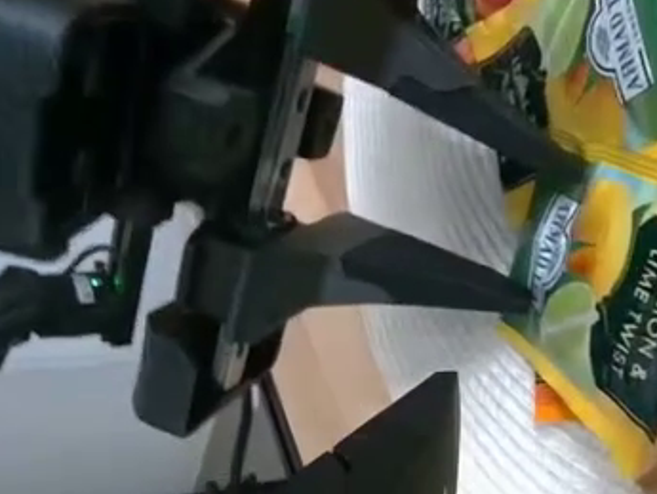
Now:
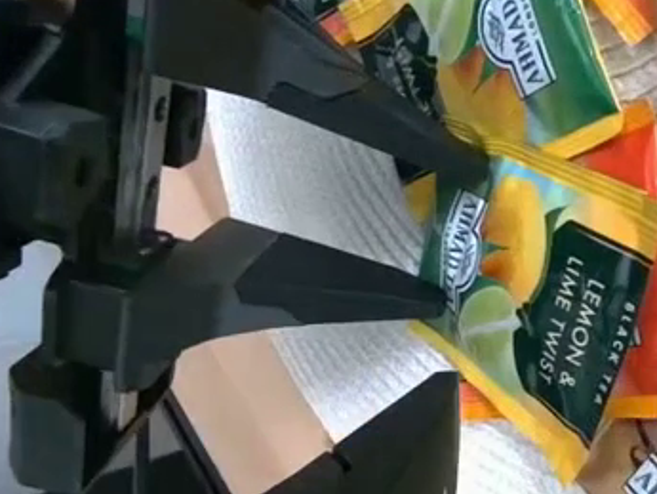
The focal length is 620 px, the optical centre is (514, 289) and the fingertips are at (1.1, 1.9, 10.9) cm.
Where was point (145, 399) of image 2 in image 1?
[252, 362]
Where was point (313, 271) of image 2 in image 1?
[412, 258]
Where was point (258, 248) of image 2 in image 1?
[366, 234]
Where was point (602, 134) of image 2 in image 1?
out of view
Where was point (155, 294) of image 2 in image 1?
[272, 256]
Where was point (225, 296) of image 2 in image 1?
[332, 267]
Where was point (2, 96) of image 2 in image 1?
[185, 66]
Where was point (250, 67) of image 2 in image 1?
[380, 59]
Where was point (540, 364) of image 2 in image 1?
[613, 357]
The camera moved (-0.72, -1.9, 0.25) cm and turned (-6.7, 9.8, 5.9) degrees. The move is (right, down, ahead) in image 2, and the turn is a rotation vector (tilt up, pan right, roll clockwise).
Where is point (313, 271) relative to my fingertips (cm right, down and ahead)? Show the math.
Match in image 1: (412, 258)
Lens distortion: small
Corrected for the turn = (412, 258) rotated by (6.7, -9.8, -5.9) degrees = (290, 198)
Parallax in y = 198 - 271 = -73 px
Pixels from centre = 198 - 289 = -91 px
Depth = (focal length * move down - pixels from centre * move ahead) / parallax = (620 * (-1.9) - (-91) * 0.25) / (-73) = (-1178 - (-22.75)) / (-73) = -1155.25 / (-73) = 15.8 cm
Right of the camera = (x - centre x) * depth / focal length = (313 - 514) * 15.8 / 620 = -5.1 cm
Down from the camera = (y - centre y) * depth / focal length = (271 - 289) * 15.8 / 620 = -0.5 cm
Offset = (right, down, depth) - fingertips = (-5.1, -0.5, 15.8) - (1.1, 1.9, 10.9) = (-6.2, -2.4, 4.9) cm
If I closed now, would that point be between the fingertips? no
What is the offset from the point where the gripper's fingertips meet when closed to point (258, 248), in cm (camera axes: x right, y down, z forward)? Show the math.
Match in image 1: (366, 234)
Lens distortion: small
Corrected for the turn = (366, 234) rotated by (6.7, -9.8, -5.9) degrees = (235, 177)
Parallax in y = 177 - 248 = -71 px
Pixels from centre = 177 - 289 = -112 px
Depth = (focal length * move down - pixels from centre * move ahead) / parallax = (620 * (-1.9) - (-112) * 0.25) / (-71) = (-1178 - (-28)) / (-71) = -1150 / (-71) = 16.2 cm
Right of the camera = (x - centre x) * depth / focal length = (258 - 514) * 16.2 / 620 = -6.7 cm
Down from the camera = (y - centre y) * depth / focal length = (248 - 289) * 16.2 / 620 = -1.1 cm
Offset = (right, down, depth) - fingertips = (-6.7, -1.1, 16.2) - (1.1, 1.9, 10.9) = (-7.8, -3.0, 5.3) cm
If I closed now, would that point be between the fingertips? no
